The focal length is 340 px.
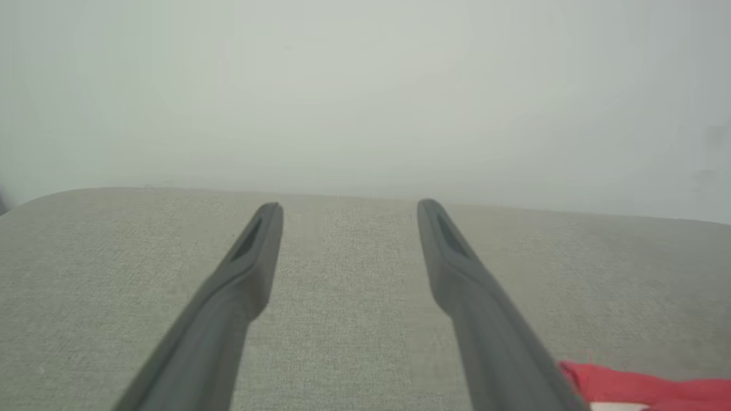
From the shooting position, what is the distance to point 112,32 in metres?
0.499

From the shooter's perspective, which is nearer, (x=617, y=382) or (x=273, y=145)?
(x=617, y=382)

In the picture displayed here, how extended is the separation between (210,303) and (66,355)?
0.818ft

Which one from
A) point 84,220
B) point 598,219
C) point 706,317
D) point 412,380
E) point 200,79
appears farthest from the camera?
point 200,79

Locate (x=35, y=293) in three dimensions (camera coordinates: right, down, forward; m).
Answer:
(-0.269, 0.072, 0.271)

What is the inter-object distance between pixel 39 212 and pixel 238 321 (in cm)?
46.9

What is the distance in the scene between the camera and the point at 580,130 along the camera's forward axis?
611 mm

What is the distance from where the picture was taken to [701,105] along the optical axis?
0.594m

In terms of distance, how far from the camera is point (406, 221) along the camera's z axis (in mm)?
421

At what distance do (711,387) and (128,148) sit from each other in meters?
0.803

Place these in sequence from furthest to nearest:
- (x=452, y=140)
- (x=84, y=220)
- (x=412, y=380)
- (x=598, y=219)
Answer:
(x=452, y=140) → (x=598, y=219) → (x=84, y=220) → (x=412, y=380)

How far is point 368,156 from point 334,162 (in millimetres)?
63

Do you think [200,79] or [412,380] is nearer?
[412,380]

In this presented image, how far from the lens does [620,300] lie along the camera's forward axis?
321 millimetres

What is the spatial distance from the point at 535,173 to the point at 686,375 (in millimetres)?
448

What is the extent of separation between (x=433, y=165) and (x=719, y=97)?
0.543 m

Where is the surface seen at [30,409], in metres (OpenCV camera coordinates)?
(-0.198, 0.122, 0.195)

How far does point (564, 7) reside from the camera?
1.658 feet

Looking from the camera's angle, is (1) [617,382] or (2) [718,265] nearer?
(1) [617,382]

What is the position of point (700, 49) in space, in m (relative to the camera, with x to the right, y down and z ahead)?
(0.575, -0.266, 0.543)

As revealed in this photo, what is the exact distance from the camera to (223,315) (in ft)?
0.216

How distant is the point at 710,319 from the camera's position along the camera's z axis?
1.017ft

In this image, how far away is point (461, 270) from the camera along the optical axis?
77mm
